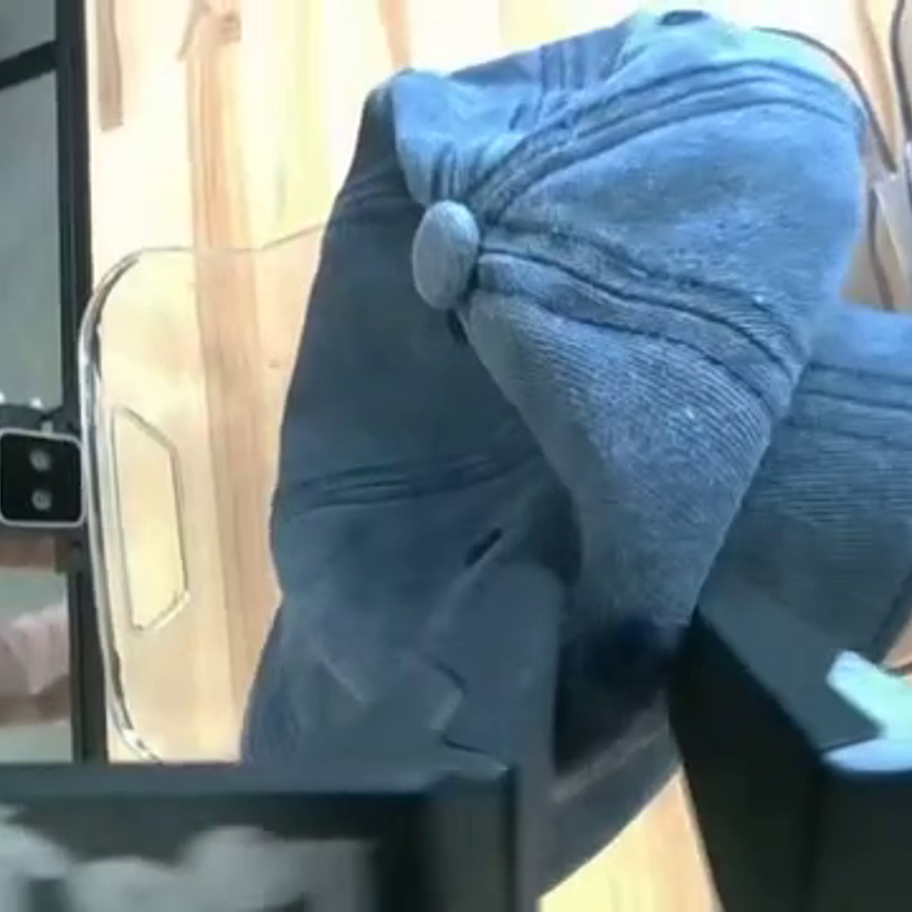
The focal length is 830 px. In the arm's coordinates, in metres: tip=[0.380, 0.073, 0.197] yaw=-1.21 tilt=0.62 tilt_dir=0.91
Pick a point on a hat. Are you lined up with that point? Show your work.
Hat: pixel (599, 330)
Spot straight below the gripper: (626, 599)
Error right in the picture ≈ -0.001 m
Error up in the picture ≈ 0.035 m
Picture right, in the arm's axes = (cos(yaw), sin(yaw)) = (cos(-1.21), sin(-1.21)) = (0.353, -0.936)
Picture up, in the arm's axes = (-sin(yaw), cos(yaw)) = (0.936, 0.353)
Move = error right × picture right + error up × picture up = -0.001 × (0.353, -0.936) + 0.035 × (0.936, 0.353) = (0.032, 0.013) m
Target = tip + move = (0.380, 0.073) + (0.032, 0.013) = (0.412, 0.086) m
Length of the move = √(0.032² + 0.013²) = 0.035 m
Lined up (within 0.02 m)? 0.035 ≥ 0.02, so no
